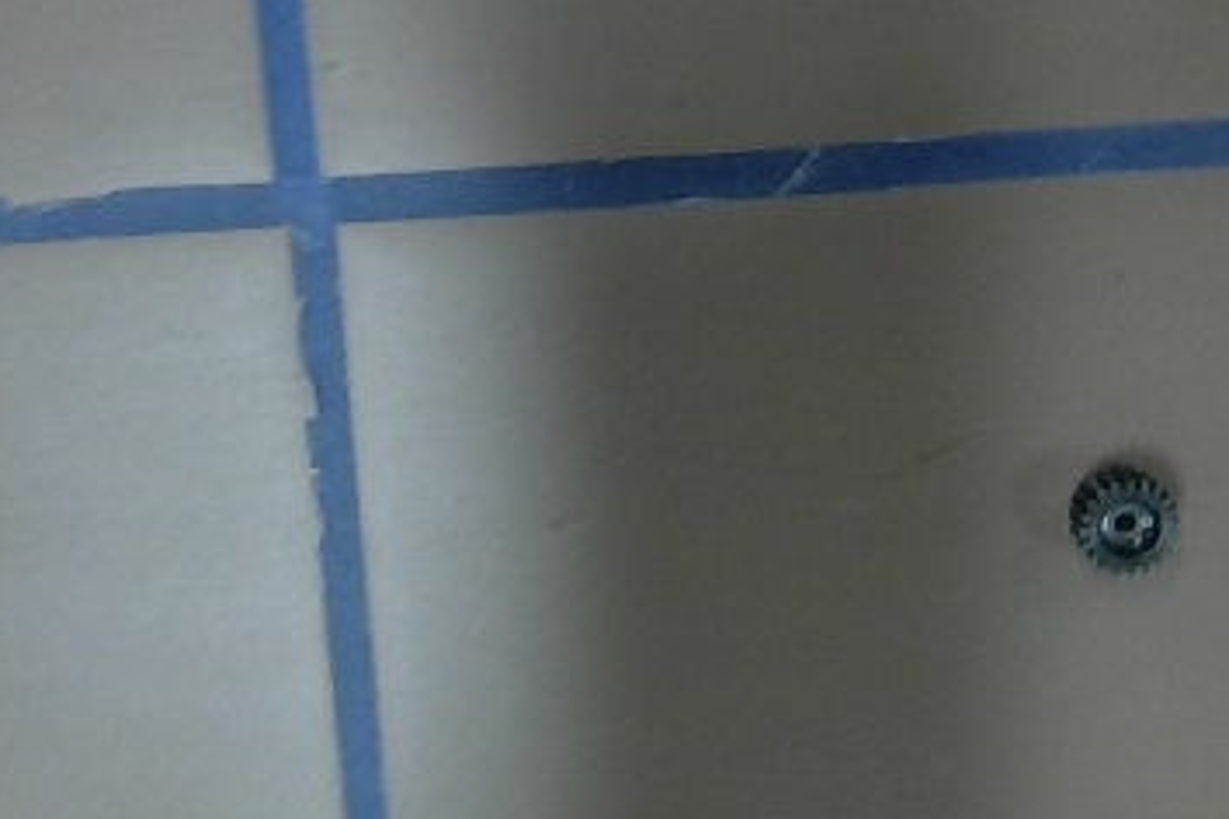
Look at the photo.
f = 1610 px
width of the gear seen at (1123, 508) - 22 mm
